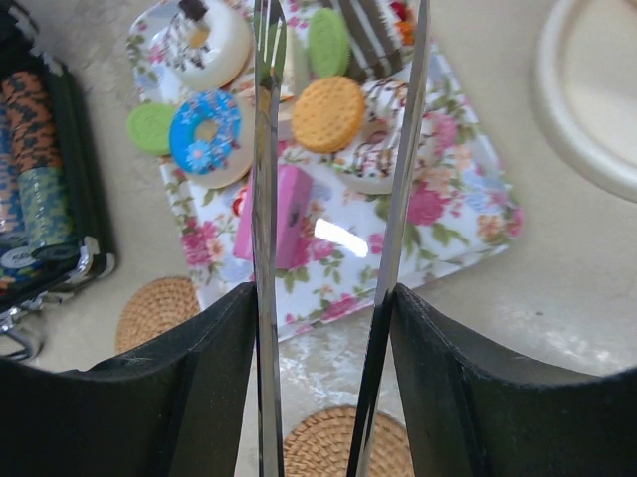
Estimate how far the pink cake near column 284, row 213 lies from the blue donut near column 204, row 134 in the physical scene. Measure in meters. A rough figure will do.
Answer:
Approximately 0.08 meters
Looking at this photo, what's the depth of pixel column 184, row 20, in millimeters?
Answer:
Approximately 288 millimeters
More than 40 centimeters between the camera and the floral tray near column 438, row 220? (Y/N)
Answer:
N
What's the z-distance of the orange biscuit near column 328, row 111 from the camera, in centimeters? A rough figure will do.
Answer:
Approximately 23 centimeters
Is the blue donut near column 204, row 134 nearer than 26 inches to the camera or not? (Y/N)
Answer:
Y
